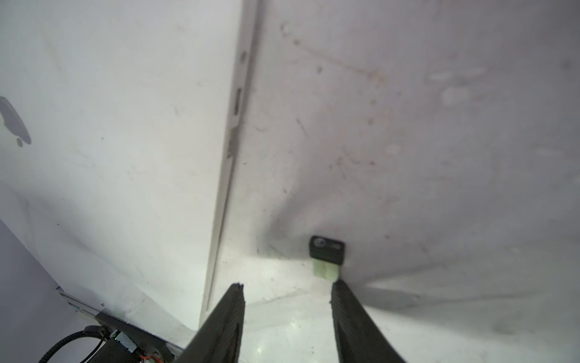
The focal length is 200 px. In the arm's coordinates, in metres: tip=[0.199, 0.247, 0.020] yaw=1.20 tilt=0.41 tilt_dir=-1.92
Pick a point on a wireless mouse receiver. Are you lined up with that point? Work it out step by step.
Wireless mouse receiver: pixel (327, 256)
Going straight down, the gripper lands at: (295, 274)
Offset right in the image ≈ 0.015 m
Offset up in the image ≈ 0.022 m
Image right, in the arm's axes = (cos(yaw), sin(yaw)) = (cos(1.20), sin(1.20)) = (0.362, 0.932)
Image up, in the arm's axes = (-sin(yaw), cos(yaw)) = (-0.932, 0.362)
Move = offset right × image right + offset up × image up = 0.015 × (0.362, 0.932) + 0.022 × (-0.932, 0.362) = (-0.015, 0.022) m
New position = tip + move = (0.199, 0.247) + (-0.015, 0.022) = (0.184, 0.269) m
Length of the move = √((-0.015)² + 0.022²) = 0.027 m
Lined up (within 0.02 m)? 0.027 ≥ 0.02, so no
